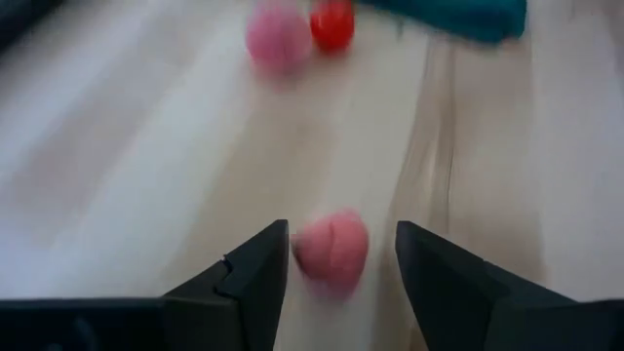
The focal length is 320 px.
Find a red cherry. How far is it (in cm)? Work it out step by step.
Location: (332, 19)
Endpoints: (310, 26), (354, 26)
Apparent span = 354 − 310 = 44 px
Real span ≈ 2.3 cm
Depth = focal length × real span ÷ apparent span = 320 × 2.3 ÷ 44 = 16.7 cm
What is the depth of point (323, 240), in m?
0.101
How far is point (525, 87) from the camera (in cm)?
16.1
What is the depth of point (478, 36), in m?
0.178
